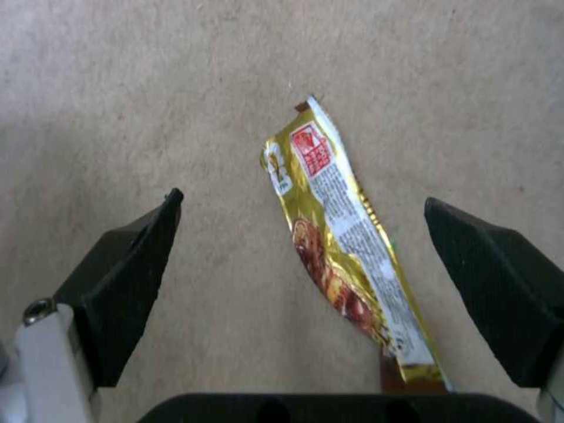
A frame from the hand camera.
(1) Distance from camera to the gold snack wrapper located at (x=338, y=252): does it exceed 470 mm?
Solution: nope
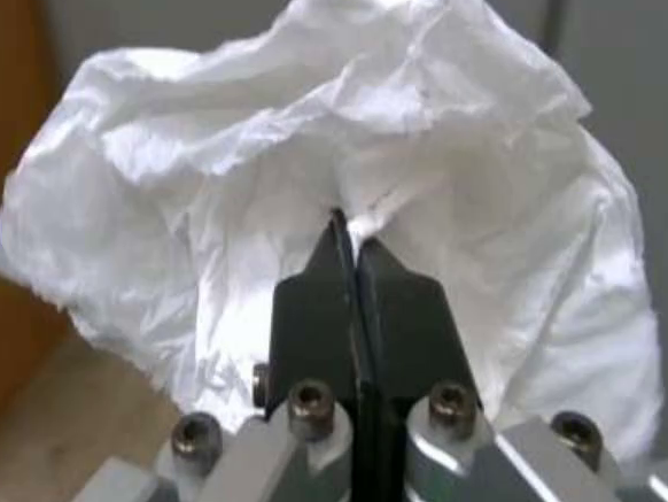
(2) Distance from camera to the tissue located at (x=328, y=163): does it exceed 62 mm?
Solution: yep
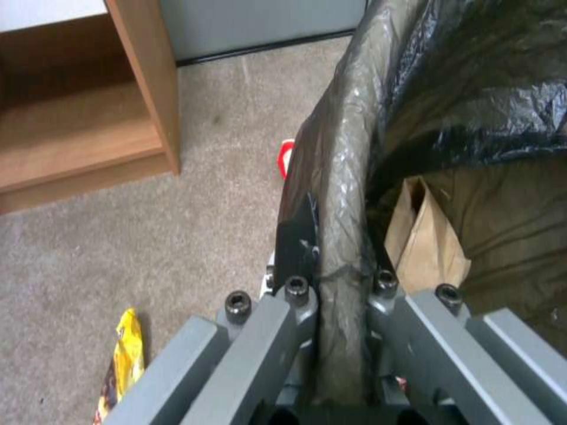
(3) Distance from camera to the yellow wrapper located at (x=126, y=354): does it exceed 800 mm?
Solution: nope
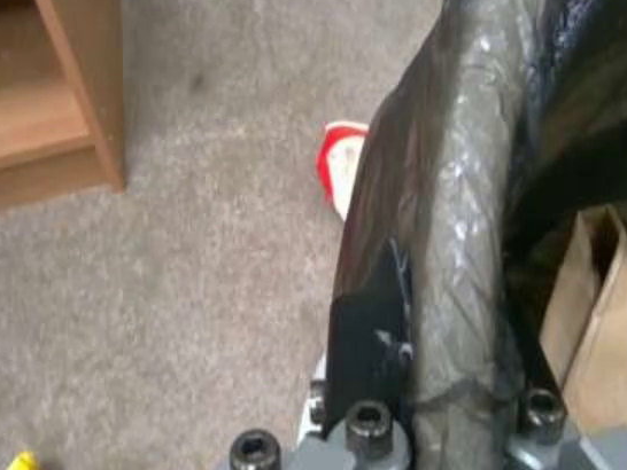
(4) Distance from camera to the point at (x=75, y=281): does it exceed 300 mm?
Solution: yep
